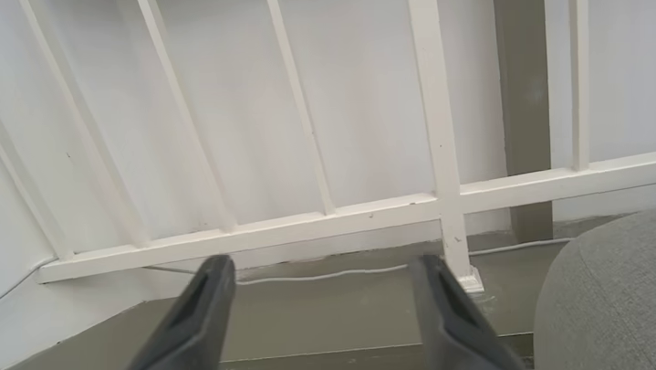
Input: depth from camera for the spot at pixel (619, 22)
Measure in cm.
Output: approximately 81.7 cm
Input: Depth of the spot at pixel (536, 159) from the viewer (cm)?
Output: approximately 88.8 cm
Input: Which is further into the scene, the spot at pixel (398, 286) or the spot at pixel (296, 183)?
Output: the spot at pixel (296, 183)
Input: Going by depth from the camera, is the spot at pixel (43, 290) the nearer one relative to the spot at pixel (159, 345)?
Output: no
Input: Guess how far the spot at pixel (383, 260) is from the lens. Measure in cm.
Output: approximately 96.6 cm
Input: What's the 3D distance the spot at pixel (43, 290) to the spot at pixel (296, 183) (cm)?
Output: approximately 61.0 cm
